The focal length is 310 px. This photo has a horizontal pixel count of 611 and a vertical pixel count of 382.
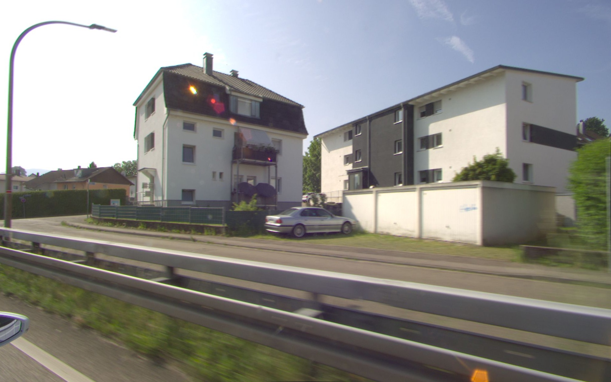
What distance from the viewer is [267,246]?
12.5 m

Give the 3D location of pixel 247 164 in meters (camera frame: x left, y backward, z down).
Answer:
(4.80, -25.55, -2.51)

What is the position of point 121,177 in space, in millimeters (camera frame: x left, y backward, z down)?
(36928, -62443, -3644)

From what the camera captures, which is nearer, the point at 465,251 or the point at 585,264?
the point at 585,264

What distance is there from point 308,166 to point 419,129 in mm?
37852

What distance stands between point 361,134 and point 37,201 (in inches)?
1527

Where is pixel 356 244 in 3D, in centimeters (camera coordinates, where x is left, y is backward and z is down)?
(-209, -1292, 187)

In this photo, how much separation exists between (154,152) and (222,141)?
5746 millimetres

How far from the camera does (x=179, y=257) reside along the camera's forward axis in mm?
9905

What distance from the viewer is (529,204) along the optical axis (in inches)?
533

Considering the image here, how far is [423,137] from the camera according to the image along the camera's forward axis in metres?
27.3

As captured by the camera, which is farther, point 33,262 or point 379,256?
point 379,256

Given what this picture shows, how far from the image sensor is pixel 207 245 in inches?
512

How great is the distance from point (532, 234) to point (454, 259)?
257 inches

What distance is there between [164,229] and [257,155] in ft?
29.6

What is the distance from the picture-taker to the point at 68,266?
4.19m

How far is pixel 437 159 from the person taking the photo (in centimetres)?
2589

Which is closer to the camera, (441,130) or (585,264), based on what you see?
(585,264)

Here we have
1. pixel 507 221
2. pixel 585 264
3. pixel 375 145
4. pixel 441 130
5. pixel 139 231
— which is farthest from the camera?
pixel 375 145

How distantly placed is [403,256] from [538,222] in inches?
312

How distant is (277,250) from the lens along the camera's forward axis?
1201cm

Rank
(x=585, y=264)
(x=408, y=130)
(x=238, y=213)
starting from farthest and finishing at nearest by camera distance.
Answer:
(x=408, y=130), (x=238, y=213), (x=585, y=264)

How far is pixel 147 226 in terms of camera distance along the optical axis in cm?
1889
